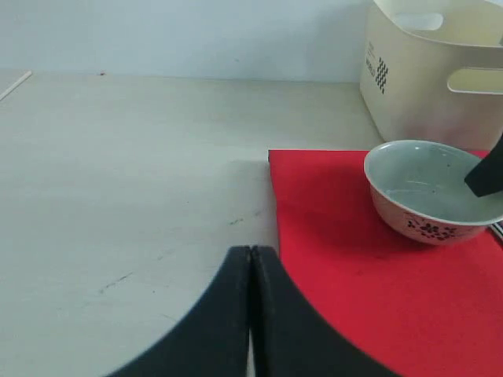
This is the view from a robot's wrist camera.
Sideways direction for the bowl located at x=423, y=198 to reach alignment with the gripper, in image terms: left.
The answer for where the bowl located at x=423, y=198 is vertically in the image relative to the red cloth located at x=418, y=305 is up.
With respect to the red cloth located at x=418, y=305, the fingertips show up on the left side of the frame.
